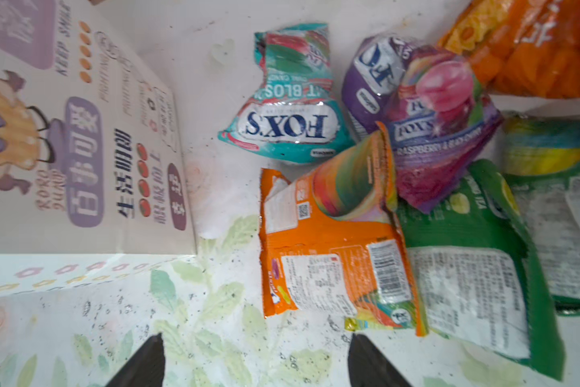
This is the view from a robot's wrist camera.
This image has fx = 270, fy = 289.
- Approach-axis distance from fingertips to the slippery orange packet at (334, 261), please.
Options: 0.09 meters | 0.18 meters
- 0.09 meters
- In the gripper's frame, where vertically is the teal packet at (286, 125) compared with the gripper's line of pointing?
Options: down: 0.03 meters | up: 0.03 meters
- up: 0.03 meters
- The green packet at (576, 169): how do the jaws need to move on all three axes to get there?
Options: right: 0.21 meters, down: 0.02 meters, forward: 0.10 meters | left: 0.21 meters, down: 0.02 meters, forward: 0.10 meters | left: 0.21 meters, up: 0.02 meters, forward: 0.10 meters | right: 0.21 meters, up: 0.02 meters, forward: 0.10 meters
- right: 0.21 meters, up: 0.02 meters, forward: 0.10 meters
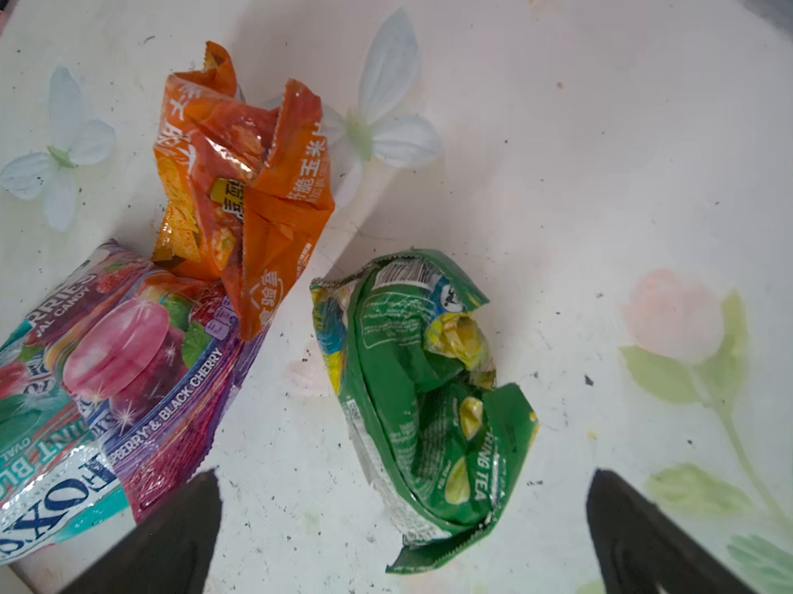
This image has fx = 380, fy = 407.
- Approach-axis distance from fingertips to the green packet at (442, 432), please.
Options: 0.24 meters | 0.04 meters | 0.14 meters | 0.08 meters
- 0.04 meters
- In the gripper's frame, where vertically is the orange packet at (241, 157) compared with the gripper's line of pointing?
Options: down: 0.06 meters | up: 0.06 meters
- up: 0.06 meters
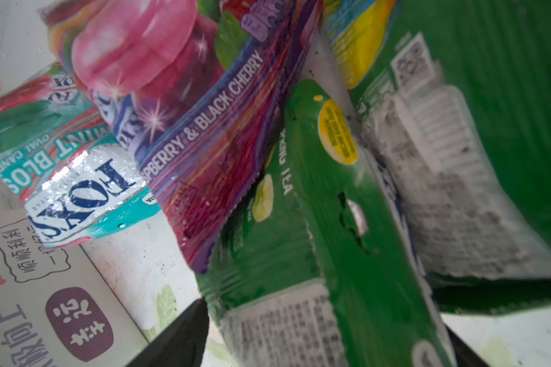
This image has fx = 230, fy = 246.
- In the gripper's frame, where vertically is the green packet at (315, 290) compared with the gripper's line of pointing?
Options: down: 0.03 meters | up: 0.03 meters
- up: 0.03 meters
